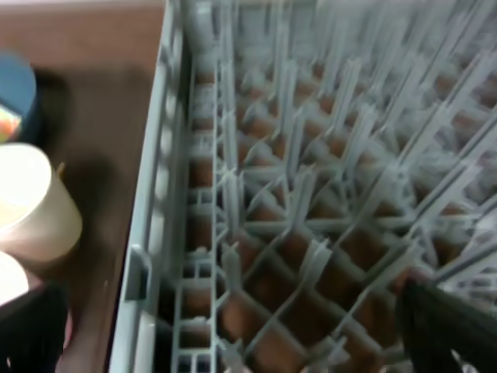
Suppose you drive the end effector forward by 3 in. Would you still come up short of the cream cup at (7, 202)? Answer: Yep
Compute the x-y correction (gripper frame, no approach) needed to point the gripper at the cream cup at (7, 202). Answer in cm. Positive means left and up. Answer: 15.6, -3.9
